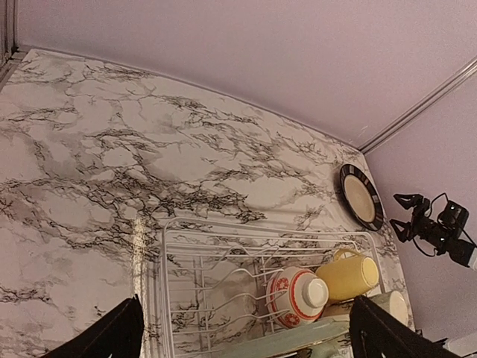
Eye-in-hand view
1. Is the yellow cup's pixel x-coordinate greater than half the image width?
Yes
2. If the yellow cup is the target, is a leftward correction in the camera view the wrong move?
Yes
